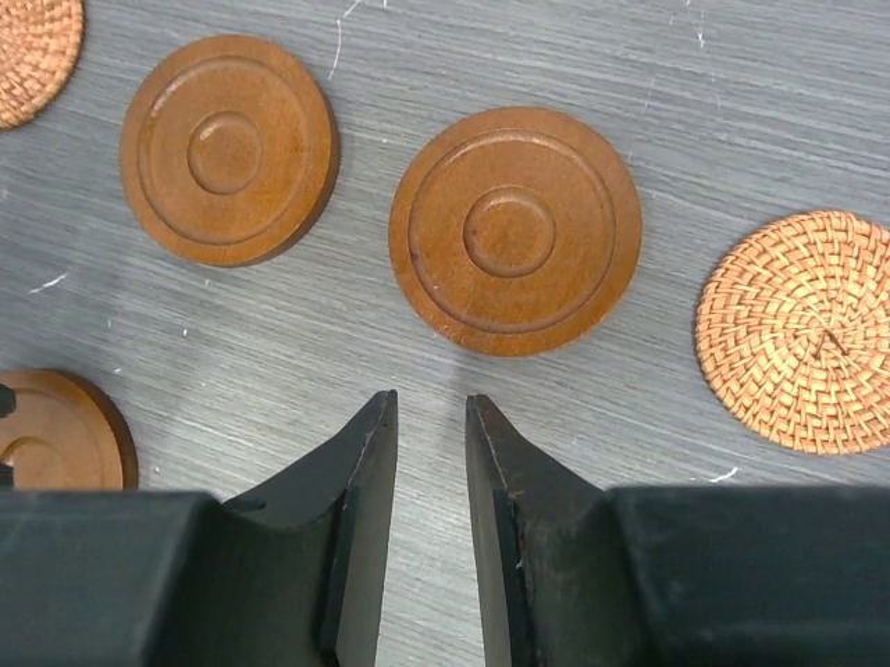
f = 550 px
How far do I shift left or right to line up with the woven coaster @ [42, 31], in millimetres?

left 202

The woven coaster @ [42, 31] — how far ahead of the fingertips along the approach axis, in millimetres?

219

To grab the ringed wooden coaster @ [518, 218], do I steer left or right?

right

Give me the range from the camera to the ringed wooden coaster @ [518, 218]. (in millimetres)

242

